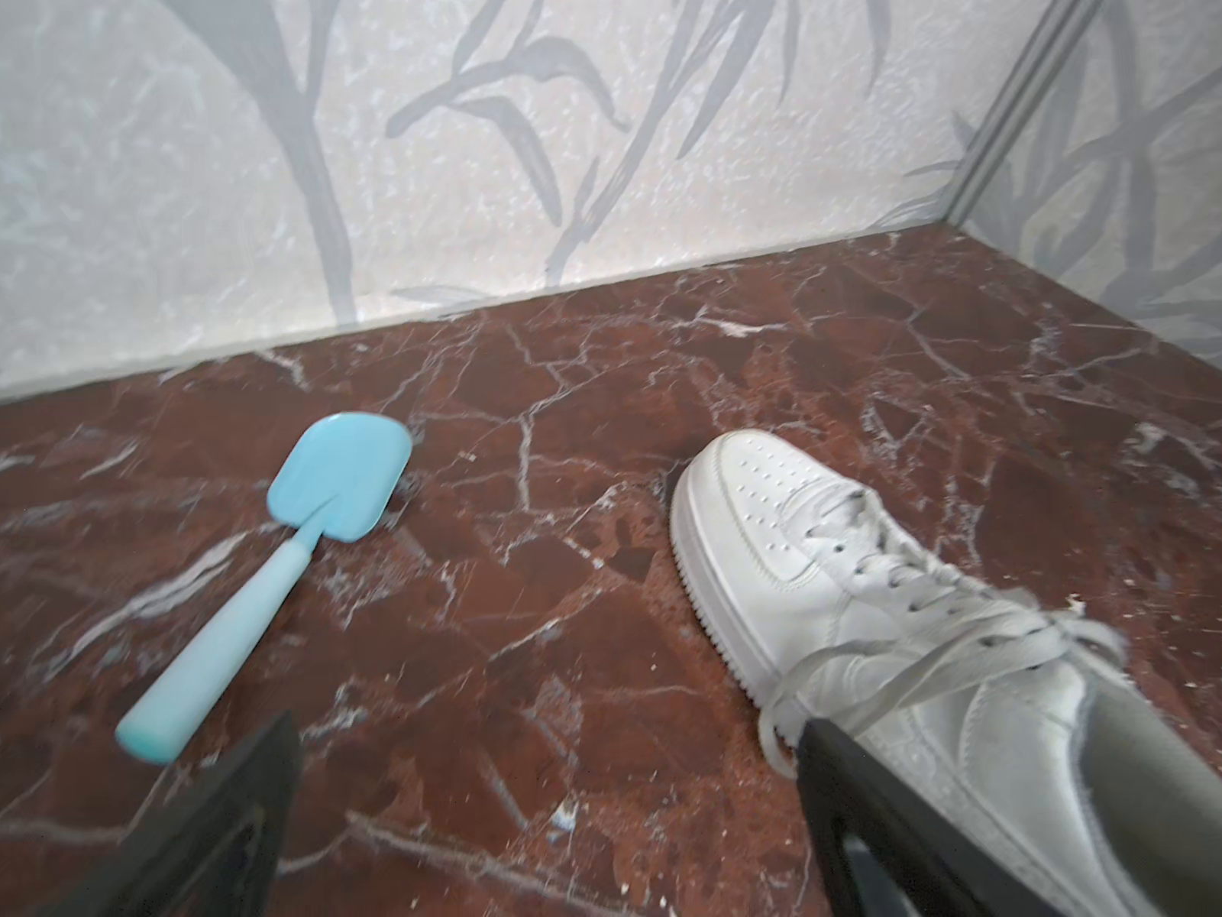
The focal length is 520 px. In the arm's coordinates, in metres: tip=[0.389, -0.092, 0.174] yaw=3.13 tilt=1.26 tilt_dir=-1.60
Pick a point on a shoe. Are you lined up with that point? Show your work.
Shoe: at (887, 635)
Where the gripper would land, going straight down: (514, 896)
Error right in the picture ≈ 0.143 m
Error up in the picture ≈ 0.067 m
Picture right, in the arm's axes = (cos(yaw), sin(yaw)) = (cos(3.13), sin(3.13)) = (-1.000, 0.012)
Picture up, in the arm's axes = (-sin(yaw), cos(yaw)) = (-0.012, -1.000)
Move = error right × picture right + error up × picture up = 0.143 × (-1.000, 0.012) + 0.067 × (-0.012, -1.000) = (-0.144, -0.065) m
Target = tip + move = (0.389, -0.092) + (-0.144, -0.065) = (0.245, -0.157) m
Distance to move = √((-0.144)² + (-0.065)²) = 0.158 m
Lined up (within 0.02 m)? 0.158 ≥ 0.02, so no
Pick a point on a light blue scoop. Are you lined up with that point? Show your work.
Light blue scoop: at (291, 571)
Where the gripper would land, going straight down: (514, 896)
Error right in the picture ≈ -0.123 m
Error up in the picture ≈ 0.124 m
Picture right, in the arm's axes = (cos(yaw), sin(yaw)) = (cos(3.13), sin(3.13)) = (-1.000, 0.012)
Picture up, in the arm's axes = (-sin(yaw), cos(yaw)) = (-0.012, -1.000)
Move = error right × picture right + error up × picture up = -0.123 × (-1.000, 0.012) + 0.124 × (-0.012, -1.000) = (0.122, -0.125) m
Target = tip + move = (0.389, -0.092) + (0.122, -0.125) = (0.511, -0.217) m
Distance to move = √(0.122² + (-0.125)²) = 0.175 m
Lined up (within 0.02 m)? 0.175 ≥ 0.02, so no
